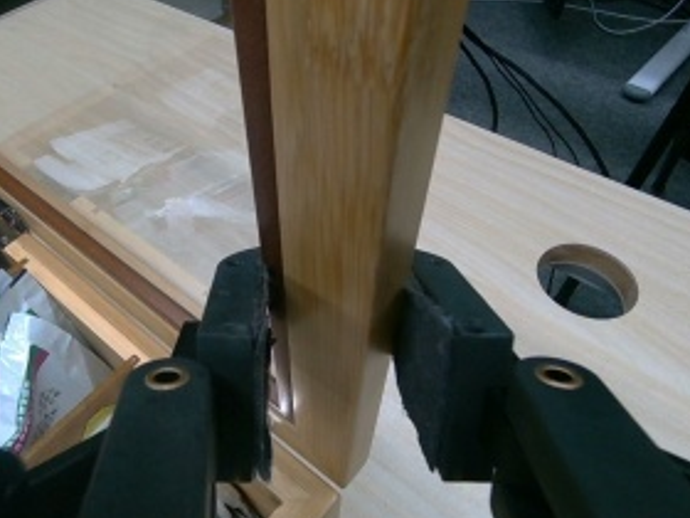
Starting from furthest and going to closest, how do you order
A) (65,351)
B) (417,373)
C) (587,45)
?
(587,45), (65,351), (417,373)

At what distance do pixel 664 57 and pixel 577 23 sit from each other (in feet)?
0.94

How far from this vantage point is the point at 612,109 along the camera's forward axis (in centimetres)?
144.0

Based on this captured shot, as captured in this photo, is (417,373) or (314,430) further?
(314,430)

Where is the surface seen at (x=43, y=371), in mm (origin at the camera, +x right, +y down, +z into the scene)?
(-102, 38, 170)

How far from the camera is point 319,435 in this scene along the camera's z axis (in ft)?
0.44

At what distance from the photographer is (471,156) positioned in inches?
14.28

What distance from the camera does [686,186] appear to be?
125.8 cm

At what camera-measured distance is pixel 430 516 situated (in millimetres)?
220

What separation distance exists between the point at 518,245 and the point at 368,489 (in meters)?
0.16

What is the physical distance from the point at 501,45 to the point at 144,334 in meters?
1.67

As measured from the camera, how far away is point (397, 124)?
0.06 metres

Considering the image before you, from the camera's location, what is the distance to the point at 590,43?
164.3 centimetres

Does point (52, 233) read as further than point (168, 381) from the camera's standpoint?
Yes

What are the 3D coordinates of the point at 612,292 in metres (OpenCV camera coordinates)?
(0.140, 0.018, 0.302)

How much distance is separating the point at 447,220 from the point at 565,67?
4.722ft

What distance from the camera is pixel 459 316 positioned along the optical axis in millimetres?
79

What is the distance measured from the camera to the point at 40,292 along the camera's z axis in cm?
18.8

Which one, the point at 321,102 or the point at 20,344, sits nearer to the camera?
the point at 321,102

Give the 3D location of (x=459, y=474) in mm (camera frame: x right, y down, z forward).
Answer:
(17, 32, 82)

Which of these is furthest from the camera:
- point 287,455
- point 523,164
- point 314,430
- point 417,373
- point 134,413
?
point 523,164

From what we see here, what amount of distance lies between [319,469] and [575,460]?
112mm

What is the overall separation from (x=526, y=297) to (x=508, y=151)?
118 millimetres
